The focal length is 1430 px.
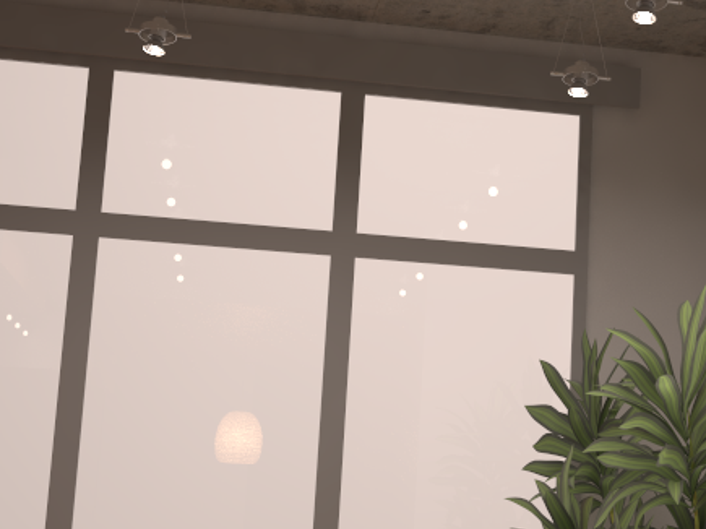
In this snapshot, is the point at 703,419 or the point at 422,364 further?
the point at 422,364

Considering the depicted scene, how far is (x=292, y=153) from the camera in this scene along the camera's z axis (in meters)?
5.90

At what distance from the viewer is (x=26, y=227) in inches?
226

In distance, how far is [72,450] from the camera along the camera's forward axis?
5.61 m

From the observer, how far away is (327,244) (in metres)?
5.84

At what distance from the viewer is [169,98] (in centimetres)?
589

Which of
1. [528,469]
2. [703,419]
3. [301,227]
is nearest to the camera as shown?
[703,419]

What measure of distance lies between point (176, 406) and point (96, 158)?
3.42 feet

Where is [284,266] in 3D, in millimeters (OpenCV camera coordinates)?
(-272, 11, 5818)

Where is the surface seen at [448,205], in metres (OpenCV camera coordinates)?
(0.40, -0.24, 5.93)

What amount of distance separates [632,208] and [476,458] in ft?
4.12

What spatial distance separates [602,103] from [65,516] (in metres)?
2.75

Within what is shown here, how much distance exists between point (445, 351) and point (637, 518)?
5.89 ft

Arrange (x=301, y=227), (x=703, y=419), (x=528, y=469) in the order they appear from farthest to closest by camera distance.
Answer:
1. (x=301, y=227)
2. (x=528, y=469)
3. (x=703, y=419)

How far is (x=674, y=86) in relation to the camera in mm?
6121

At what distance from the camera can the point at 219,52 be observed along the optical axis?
589 cm

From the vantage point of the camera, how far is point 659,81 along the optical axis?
612 cm

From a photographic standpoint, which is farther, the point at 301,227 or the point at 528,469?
the point at 301,227

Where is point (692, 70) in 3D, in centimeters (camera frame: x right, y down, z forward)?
(147, -84, 614)

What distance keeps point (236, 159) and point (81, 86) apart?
0.68 metres

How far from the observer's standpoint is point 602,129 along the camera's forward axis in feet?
19.9

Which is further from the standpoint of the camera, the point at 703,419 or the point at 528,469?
the point at 528,469

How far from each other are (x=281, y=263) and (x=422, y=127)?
32.5 inches
